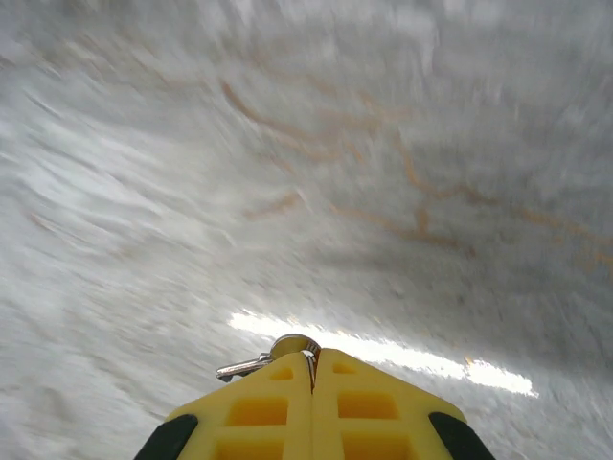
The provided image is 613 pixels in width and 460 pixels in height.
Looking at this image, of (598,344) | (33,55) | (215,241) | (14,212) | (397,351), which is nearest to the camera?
(598,344)

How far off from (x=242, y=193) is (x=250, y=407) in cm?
8.5

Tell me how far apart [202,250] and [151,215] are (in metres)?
0.029

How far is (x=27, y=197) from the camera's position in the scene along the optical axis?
189mm

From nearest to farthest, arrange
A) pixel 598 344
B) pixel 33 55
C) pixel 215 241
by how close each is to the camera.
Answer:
pixel 598 344 → pixel 215 241 → pixel 33 55

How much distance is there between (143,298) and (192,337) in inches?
1.20

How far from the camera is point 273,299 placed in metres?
0.142

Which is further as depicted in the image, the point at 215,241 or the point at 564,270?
the point at 215,241

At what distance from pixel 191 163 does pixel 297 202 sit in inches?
1.90

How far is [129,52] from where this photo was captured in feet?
0.501

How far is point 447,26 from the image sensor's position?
0.353ft

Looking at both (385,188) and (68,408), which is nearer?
(385,188)

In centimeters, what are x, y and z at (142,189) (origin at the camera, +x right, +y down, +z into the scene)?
(-7.1, -1.8, 15.9)

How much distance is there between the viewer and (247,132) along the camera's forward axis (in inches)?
5.38

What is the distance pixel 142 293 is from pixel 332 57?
0.416 feet

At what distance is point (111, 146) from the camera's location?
6.42 inches

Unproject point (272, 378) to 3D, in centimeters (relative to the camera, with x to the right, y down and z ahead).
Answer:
(-0.7, 3.1, 7.8)

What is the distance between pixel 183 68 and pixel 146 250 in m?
0.077

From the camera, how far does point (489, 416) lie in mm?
117

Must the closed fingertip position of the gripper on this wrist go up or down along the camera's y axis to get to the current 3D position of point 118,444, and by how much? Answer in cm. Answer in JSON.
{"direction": "down", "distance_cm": 7.3}

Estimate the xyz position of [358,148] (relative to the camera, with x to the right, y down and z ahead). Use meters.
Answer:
(0.017, -0.027, 0.122)

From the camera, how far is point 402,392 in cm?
7.1

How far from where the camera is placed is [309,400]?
6.8cm

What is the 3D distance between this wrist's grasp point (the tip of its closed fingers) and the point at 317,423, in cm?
3.2

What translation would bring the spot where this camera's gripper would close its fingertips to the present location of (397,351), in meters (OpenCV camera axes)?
(0.029, 0.005, 0.032)

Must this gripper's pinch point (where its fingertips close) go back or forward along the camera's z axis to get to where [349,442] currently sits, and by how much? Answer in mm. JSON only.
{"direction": "back", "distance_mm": 35}

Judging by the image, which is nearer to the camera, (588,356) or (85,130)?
(588,356)
